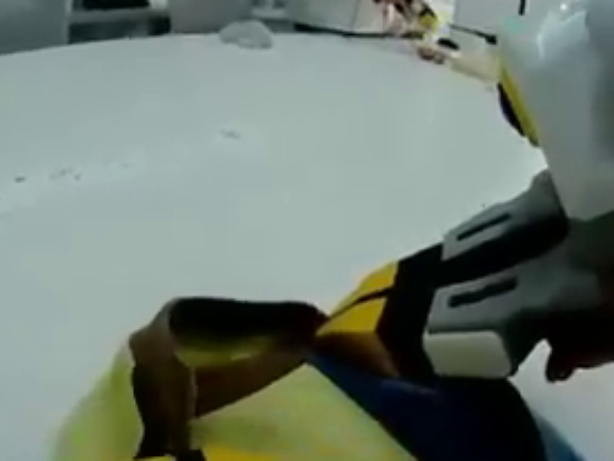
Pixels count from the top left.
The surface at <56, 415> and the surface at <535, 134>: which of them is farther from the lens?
surface at <56, 415>
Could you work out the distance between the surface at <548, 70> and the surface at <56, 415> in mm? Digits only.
196
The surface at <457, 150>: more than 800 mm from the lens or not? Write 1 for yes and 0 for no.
0
